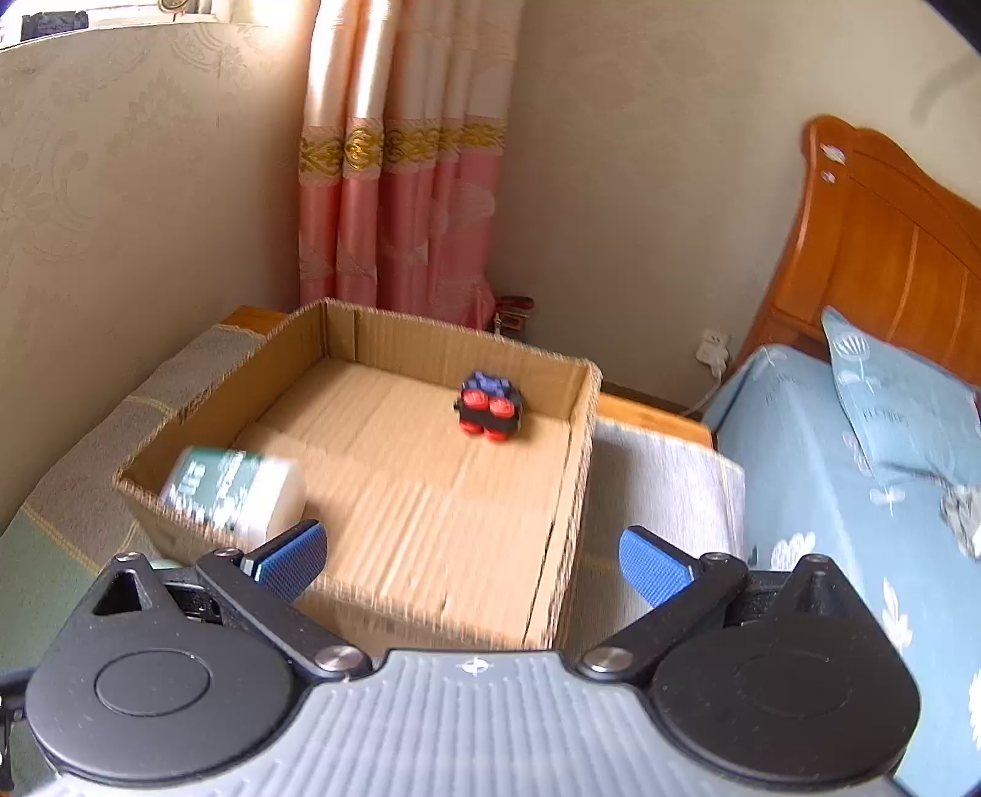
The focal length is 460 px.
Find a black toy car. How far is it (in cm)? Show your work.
Pixel: (488, 405)
Edge pixels: (458, 398), (521, 414)
Apparent span = sqrt((521 - 458)**2 + (414 - 398)**2) = 65 px
Physical span ~ 5.1 cm
Distance = focal length * physical span / apparent span = 460 * 5.1 / 65 = 36.1 cm
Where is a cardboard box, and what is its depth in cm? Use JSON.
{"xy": [451, 530], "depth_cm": 29.0}
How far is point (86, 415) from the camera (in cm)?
33.1
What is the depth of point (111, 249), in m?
0.307
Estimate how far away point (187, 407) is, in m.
0.259
